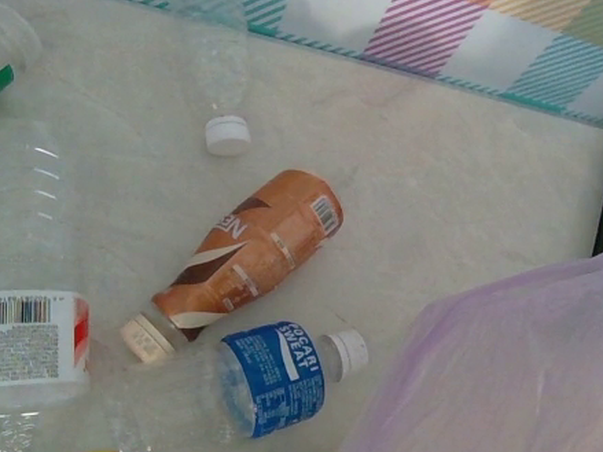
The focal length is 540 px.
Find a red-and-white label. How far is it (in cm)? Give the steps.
Position in the image: (15, 337)
Opposite edges: (18, 292), (22, 384)
Size in pixels = √((22 − 18)² + (384 − 292)²) = 92 px
Actual size ≈ 4.7 cm
Depth = focal length × actual size ÷ size in pixels = 540 × 4.7 ÷ 92 = 27.6 cm
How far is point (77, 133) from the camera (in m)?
0.38
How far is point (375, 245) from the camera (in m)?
0.45
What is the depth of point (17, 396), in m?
0.26
